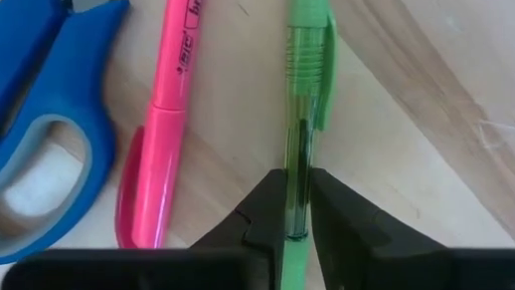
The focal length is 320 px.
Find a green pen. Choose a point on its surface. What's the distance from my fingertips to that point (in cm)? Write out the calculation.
Where the fingertips would meet: at (297, 181), depth ≈ 10.9 cm
Green pen: at (311, 36), depth ≈ 9.3 cm
Ahead = object depth − fingertip depth = 9.3 − 10.9 = -1.6 cm
Right of the fingertips ≈ 0.3 cm
Down from the fingertips ≈ -4.4 cm
Total distance = √(ahead² + right² + down²) = √((-1.6)² + 0.3² + (-4.4)²) = 4.7 cm
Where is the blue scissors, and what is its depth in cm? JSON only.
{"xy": [31, 30], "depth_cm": 8.7}
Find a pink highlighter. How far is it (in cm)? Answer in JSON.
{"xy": [146, 190], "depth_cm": 10.2}
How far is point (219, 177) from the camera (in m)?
0.112
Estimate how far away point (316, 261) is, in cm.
12.4
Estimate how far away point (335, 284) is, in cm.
7.8
